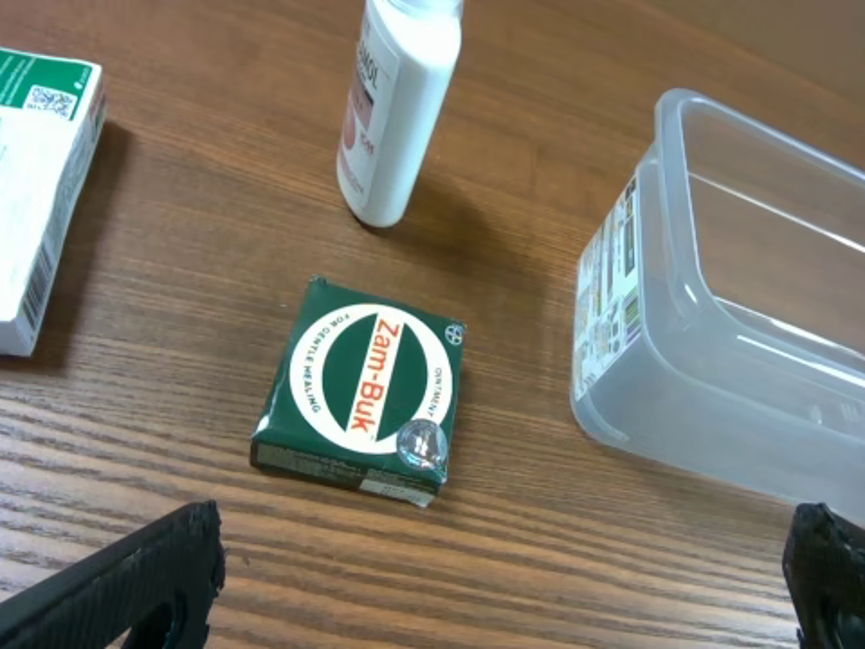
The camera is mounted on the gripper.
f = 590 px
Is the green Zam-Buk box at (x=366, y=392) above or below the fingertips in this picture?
The green Zam-Buk box at (x=366, y=392) appears above the fingertips in the picture.

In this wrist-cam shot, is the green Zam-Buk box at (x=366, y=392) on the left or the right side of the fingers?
Left for the green Zam-Buk box at (x=366, y=392).

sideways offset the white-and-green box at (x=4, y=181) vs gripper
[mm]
163 millimeters left.

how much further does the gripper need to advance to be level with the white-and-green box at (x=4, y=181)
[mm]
119 millimeters.

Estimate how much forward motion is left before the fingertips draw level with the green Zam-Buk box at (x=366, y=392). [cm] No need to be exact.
Estimated 9 centimeters.

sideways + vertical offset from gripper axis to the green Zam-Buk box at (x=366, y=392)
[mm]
Move the gripper 46 millimeters left and 34 millimeters down.

